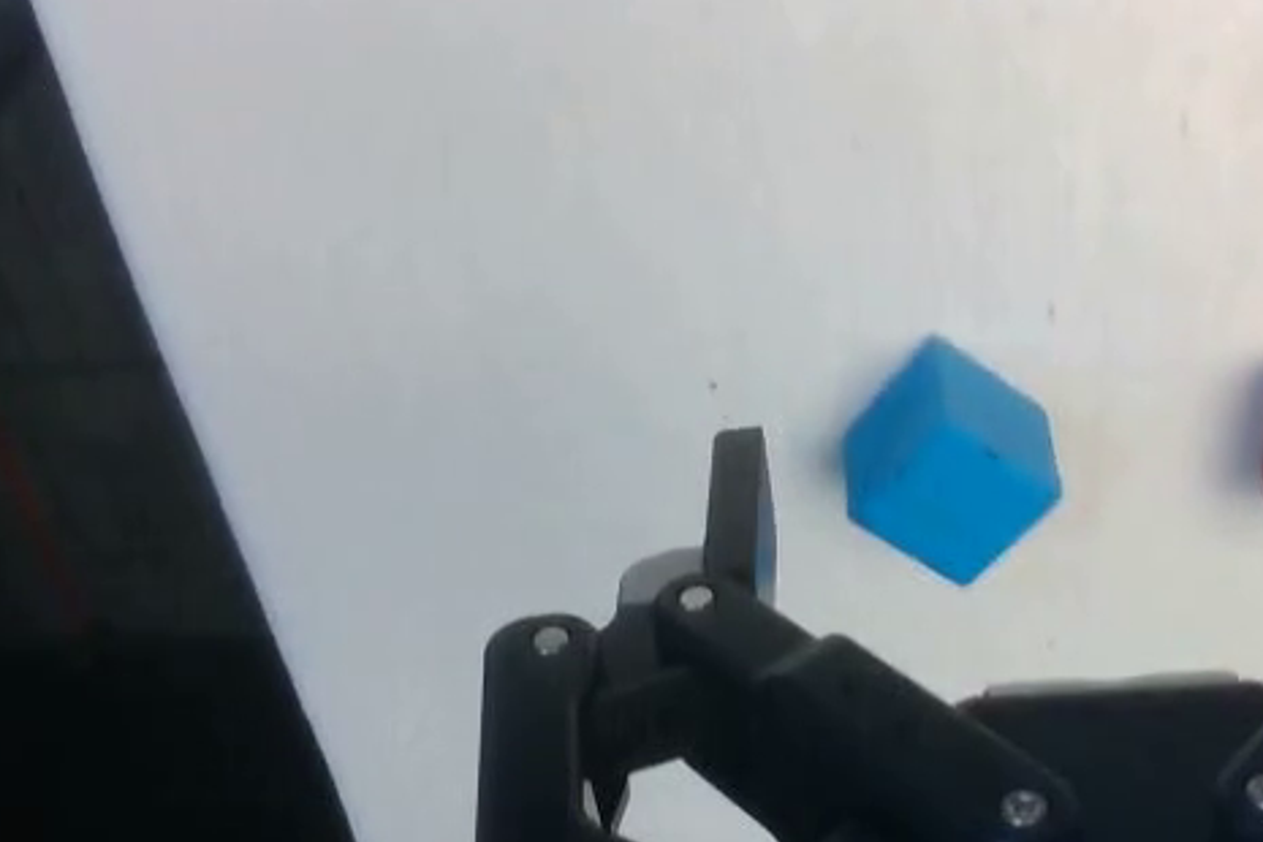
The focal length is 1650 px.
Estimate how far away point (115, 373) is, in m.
1.475
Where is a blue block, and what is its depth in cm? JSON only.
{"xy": [949, 454], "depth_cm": 50.8}
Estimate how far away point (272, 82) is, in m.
0.483
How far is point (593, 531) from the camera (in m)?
0.594
